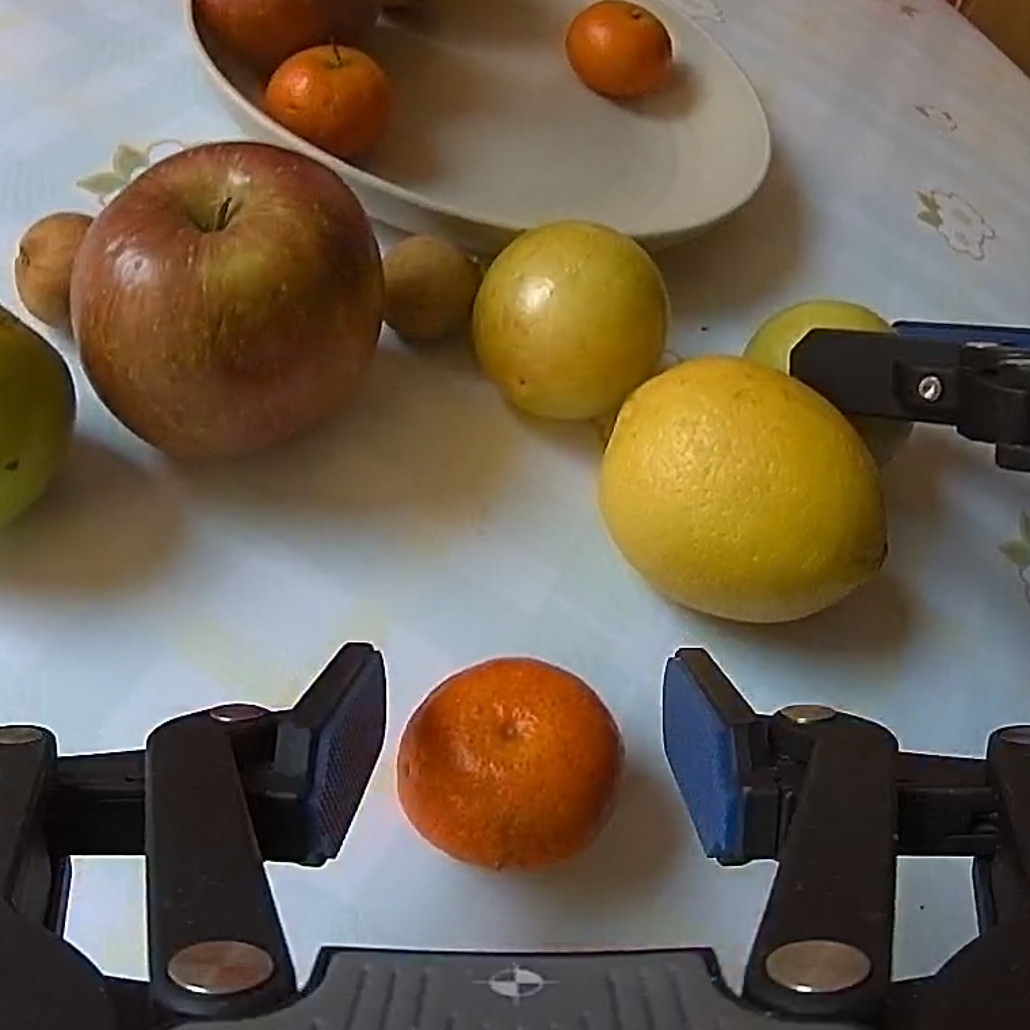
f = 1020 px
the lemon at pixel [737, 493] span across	5.9 centimetres
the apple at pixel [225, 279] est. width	6.0 centimetres
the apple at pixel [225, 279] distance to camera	17.3 centimetres
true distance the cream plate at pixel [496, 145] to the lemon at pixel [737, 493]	16.2 centimetres
